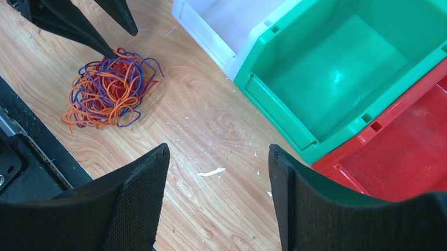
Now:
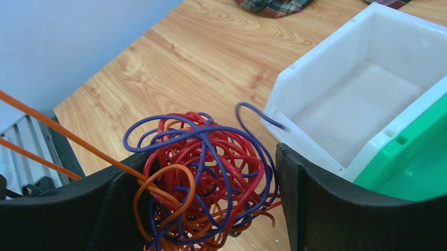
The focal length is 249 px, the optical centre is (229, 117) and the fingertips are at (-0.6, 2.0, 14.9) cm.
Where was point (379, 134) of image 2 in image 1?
[259, 24]
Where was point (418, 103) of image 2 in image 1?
out of view
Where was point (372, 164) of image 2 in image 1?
[253, 50]
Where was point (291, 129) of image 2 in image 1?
[197, 22]
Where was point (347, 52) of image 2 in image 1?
out of view
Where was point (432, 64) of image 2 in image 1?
out of view
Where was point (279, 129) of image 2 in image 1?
[188, 23]
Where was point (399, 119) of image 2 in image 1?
[276, 11]
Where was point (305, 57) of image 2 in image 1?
out of view
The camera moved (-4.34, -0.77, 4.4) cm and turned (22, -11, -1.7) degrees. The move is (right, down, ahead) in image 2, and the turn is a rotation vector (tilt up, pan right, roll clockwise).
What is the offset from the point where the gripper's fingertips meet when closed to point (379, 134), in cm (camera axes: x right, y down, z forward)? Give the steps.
In image 1: (259, 24)
Lens distortion: small
Without the rotation = (259, 24) rotated by (-22, 11, 1.7) degrees = (308, 124)
Shift in x = 308 - 379 = -71 px
Pixels from centre = 308 - 229 = 79 px
Depth = (focal length * move right - pixels from centre * move ahead) / shift = (249 * (-4.34) - 79 * 4.4) / (-71) = (-1080.66 - 347.6) / (-71) = -1428.26 / (-71) = 20.1 cm
Right of the camera ≈ 12.3 cm
Down from the camera ≈ 1.4 cm
From the fingertips = (right, down, depth) - fingertips = (12.3, 1.4, 20.1) - (-0.6, 2.0, 14.9) = (12.9, -0.6, 5.2) cm
If I closed now, would that point be between the fingertips? no
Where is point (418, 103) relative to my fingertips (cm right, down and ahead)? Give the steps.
In image 1: out of view, so can't triangulate
Depth ≈ 20.0 cm
Right of the camera ≈ 15.4 cm
Down from the camera ≈ -1.1 cm
From the fingertips = (right, down, depth) - fingertips = (15.4, -1.1, 20.0) - (-0.6, 2.0, 14.9) = (16.0, -3.1, 5.1) cm
If I closed now, would that point be between the fingertips? no
